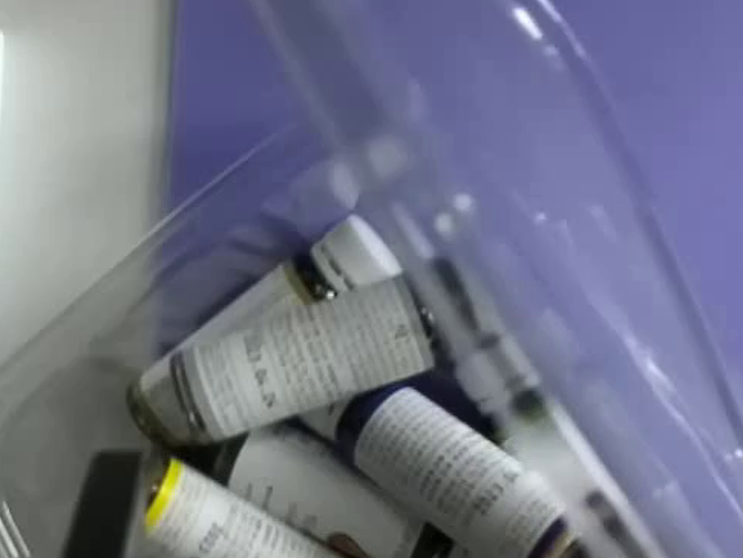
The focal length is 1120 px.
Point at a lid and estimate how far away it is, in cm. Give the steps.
Location: (437, 69)
Edges: (435, 316), (649, 205)
Span in pixels = sqrt((649 - 435)^2 + (316 - 205)^2) = 241 px
True span: about 5.9 cm
Distance = focal length * true span / span in pixels = 1120 * 5.9 / 241 = 27.4 cm
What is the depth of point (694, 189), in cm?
27.4
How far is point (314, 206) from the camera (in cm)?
30.3
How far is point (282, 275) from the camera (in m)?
0.290
